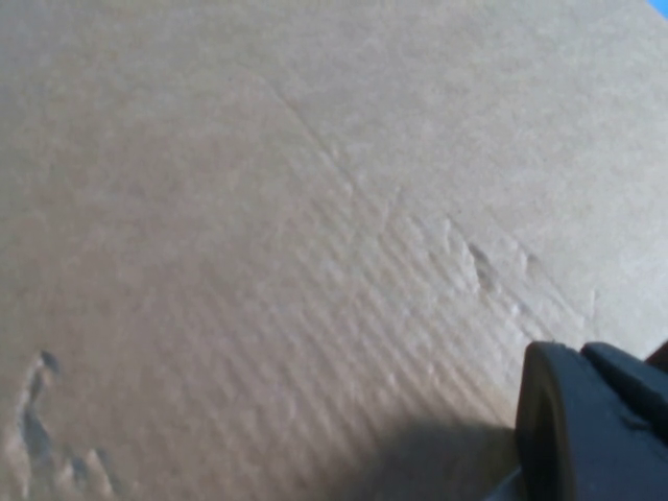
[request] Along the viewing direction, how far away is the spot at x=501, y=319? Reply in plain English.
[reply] It's roughly 13.0 centimetres from the lens.
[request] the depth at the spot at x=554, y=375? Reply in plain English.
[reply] Close to 10.1 centimetres.
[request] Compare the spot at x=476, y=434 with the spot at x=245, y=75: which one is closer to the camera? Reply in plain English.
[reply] Pretty sure it's the spot at x=476, y=434.
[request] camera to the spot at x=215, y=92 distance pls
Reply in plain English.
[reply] The camera is 13.9 centimetres from the spot at x=215, y=92.
